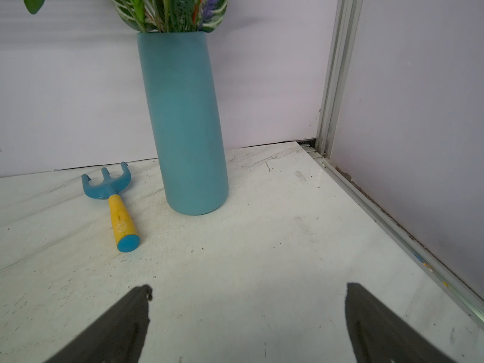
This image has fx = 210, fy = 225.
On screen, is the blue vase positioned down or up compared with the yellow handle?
Up

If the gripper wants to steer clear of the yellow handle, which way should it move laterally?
Right

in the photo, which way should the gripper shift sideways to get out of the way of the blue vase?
Right

